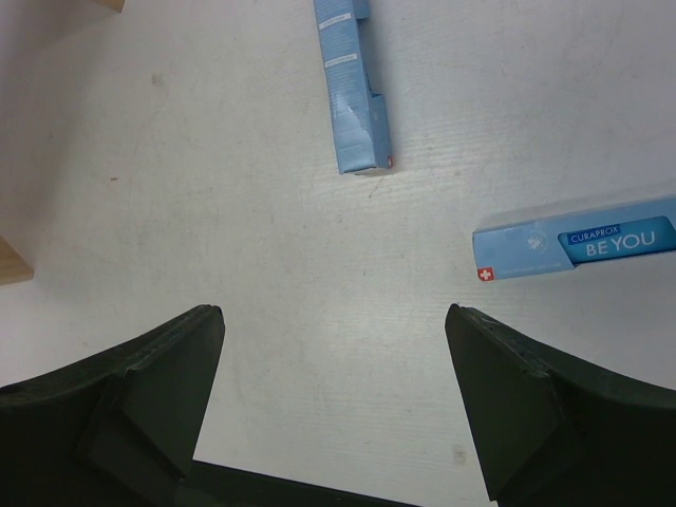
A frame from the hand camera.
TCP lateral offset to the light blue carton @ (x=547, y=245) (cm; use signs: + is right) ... 14.6
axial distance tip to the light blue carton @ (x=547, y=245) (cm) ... 10.2
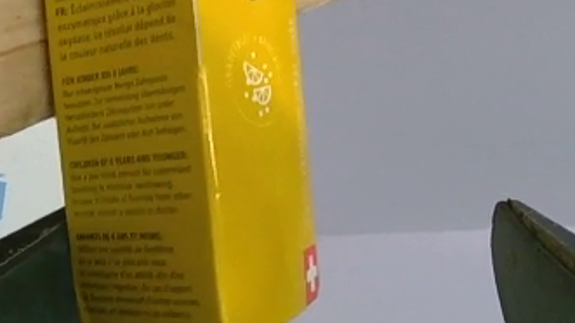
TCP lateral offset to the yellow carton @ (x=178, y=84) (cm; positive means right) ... -1.9
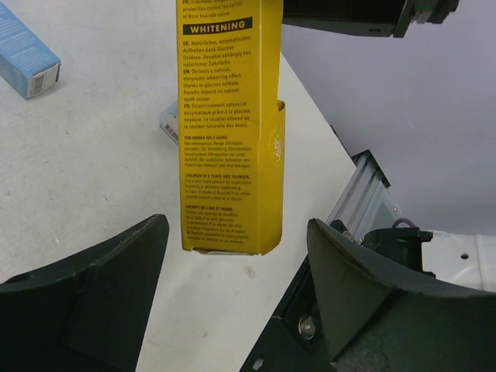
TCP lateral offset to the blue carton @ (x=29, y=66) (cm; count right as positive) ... -16.8
